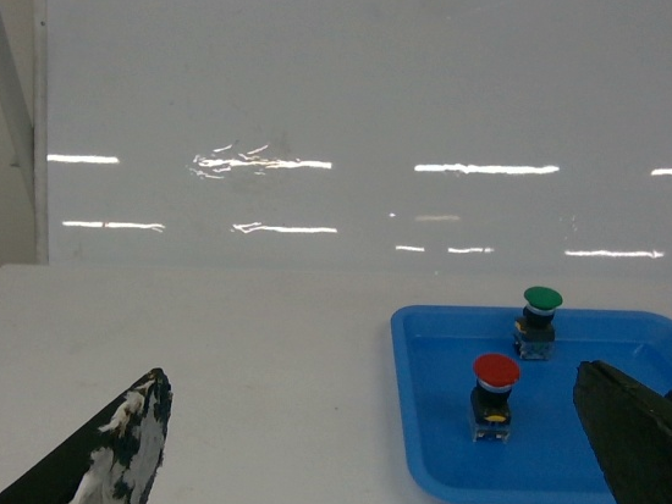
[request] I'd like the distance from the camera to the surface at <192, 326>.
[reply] 594 millimetres.
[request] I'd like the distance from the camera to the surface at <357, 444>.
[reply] 428 millimetres.
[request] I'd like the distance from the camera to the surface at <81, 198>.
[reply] 730 millimetres.
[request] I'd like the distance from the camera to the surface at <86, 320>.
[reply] 601 millimetres.
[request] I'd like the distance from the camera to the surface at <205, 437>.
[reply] 437 millimetres.
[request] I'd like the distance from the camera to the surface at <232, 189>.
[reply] 725 millimetres.
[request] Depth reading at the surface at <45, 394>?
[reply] 483 millimetres.
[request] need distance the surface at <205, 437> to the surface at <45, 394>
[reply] 181 millimetres.
